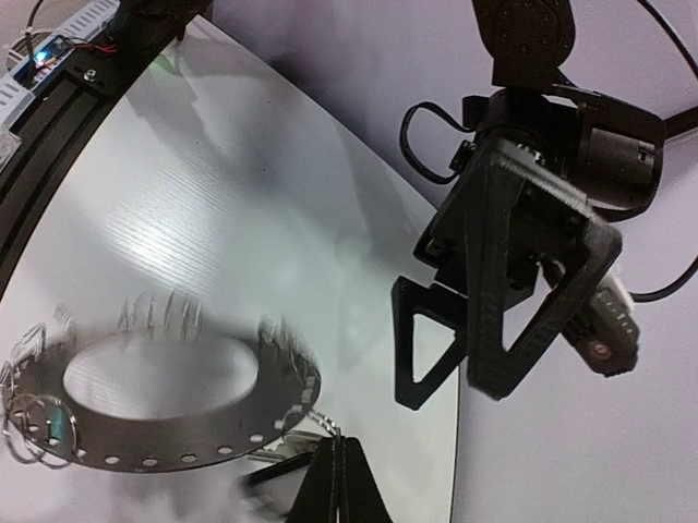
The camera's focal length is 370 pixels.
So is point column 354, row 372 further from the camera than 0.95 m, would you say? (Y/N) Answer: N.
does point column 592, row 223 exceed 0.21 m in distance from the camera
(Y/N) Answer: N.
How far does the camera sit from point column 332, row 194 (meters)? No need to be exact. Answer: 0.56 m.
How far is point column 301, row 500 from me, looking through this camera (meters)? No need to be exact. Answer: 0.06 m.
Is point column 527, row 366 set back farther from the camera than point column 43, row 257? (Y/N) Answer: N.
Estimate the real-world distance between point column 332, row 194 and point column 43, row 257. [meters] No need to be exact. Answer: 0.41 m.
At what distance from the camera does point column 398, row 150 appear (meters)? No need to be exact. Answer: 0.74 m.
